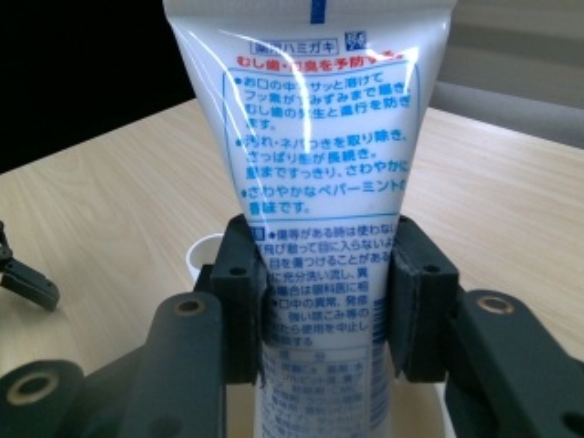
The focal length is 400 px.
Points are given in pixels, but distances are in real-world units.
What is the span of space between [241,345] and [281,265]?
19 mm

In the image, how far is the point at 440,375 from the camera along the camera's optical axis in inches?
3.14

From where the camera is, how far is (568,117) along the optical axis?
1.267 meters

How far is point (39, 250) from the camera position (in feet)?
1.093

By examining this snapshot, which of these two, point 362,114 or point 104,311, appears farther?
point 104,311

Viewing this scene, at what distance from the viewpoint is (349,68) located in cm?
7.9

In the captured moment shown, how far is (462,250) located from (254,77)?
23.6cm

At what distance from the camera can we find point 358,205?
0.271ft

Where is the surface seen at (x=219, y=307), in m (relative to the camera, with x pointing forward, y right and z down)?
(0.072, -0.013, 0.016)

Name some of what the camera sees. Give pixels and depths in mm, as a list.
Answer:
- tube (320, 165): 81 mm

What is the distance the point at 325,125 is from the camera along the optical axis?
80mm

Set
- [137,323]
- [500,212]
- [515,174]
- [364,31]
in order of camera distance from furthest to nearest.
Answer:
[515,174]
[500,212]
[137,323]
[364,31]

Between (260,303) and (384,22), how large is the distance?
0.062 meters

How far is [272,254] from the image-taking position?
86 mm

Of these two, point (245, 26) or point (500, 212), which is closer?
point (245, 26)

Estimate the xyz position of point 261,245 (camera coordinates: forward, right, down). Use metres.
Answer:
(0.086, -0.007, 0.006)

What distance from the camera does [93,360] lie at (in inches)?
9.38

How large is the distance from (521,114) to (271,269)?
1555 mm
